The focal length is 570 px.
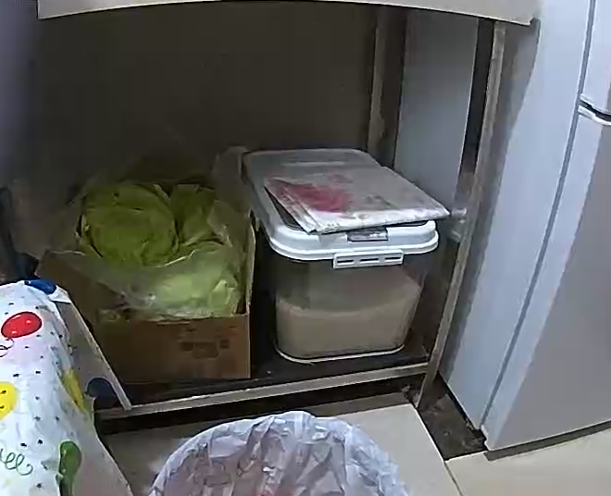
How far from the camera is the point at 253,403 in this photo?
97.7cm

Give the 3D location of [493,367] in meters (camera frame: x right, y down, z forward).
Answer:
(0.321, 0.185, 0.911)

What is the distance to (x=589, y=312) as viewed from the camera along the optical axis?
2.599 ft

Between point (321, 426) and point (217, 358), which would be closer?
point (321, 426)

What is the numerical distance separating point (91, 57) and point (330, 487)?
812 mm

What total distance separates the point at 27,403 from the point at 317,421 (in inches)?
13.51

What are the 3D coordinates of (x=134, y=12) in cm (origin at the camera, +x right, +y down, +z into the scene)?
(-27.6, -43.3, 92.9)

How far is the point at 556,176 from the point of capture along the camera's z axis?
2.396 feet

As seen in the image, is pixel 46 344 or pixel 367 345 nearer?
pixel 46 344

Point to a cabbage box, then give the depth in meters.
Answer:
[174, 291], 0.788 meters

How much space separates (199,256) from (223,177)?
13.7 centimetres

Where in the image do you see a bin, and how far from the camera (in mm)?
(379, 495), 555 mm

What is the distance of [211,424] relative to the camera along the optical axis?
3.069ft

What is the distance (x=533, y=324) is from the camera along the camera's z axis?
2.642 feet

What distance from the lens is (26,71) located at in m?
0.460

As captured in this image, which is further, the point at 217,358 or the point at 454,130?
the point at 454,130

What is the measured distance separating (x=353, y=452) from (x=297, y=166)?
56.7 centimetres

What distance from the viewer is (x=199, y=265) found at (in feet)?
2.684

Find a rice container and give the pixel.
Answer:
(340, 253)

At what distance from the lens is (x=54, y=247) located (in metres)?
0.787
